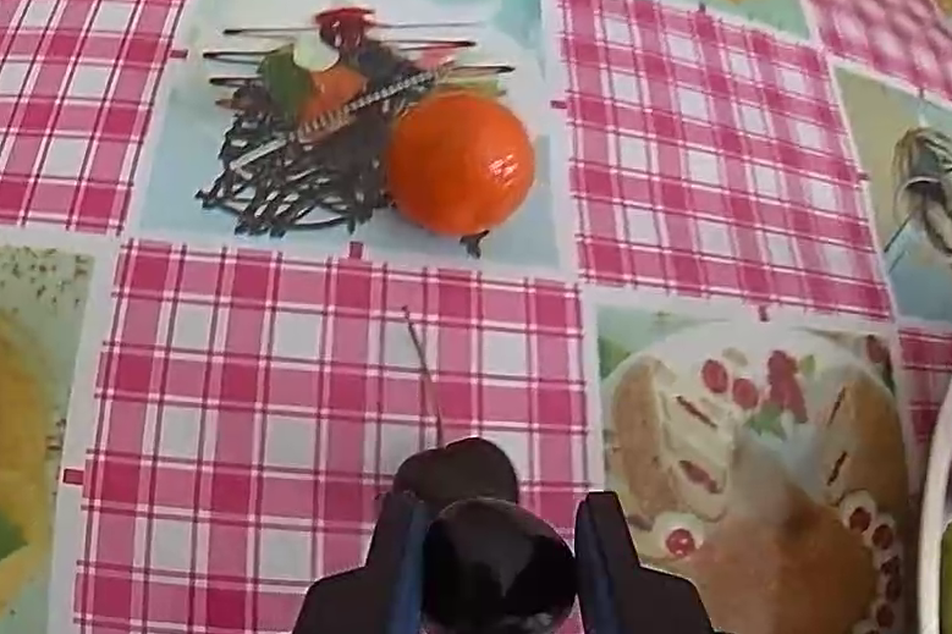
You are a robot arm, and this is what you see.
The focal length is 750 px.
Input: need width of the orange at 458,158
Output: 3.7 cm
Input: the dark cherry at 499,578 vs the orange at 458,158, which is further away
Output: the orange
